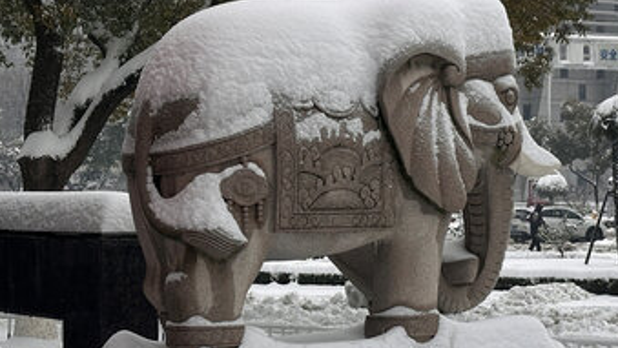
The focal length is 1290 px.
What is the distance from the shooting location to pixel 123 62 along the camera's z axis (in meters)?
18.7

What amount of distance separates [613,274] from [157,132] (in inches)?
778

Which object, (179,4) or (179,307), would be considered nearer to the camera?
(179,307)

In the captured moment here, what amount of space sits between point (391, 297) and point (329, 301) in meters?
17.3

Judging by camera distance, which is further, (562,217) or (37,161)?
(562,217)

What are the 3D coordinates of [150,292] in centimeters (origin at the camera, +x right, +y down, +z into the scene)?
(-66, 50, 545)

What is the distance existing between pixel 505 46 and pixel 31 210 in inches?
115

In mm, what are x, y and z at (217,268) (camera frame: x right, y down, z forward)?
(-369, 386, 5268)

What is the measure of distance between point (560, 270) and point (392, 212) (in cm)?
1961

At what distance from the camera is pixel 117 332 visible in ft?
20.7

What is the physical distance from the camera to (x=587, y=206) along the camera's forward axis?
6370 centimetres

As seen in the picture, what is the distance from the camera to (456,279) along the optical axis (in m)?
6.06

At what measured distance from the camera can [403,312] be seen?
568 centimetres

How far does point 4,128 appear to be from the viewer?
7899cm

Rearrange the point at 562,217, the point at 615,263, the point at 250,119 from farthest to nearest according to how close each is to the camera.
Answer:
the point at 562,217 → the point at 615,263 → the point at 250,119

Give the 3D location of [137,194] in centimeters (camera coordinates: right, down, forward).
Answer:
(-71, 8, 539)

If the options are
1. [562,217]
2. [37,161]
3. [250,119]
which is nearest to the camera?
[250,119]

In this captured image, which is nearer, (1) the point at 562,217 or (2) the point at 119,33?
(2) the point at 119,33

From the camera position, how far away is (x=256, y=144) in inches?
207

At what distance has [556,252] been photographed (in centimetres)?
3590

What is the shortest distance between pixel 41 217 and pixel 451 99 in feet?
8.68

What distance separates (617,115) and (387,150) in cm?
2210

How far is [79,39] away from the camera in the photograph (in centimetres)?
1910
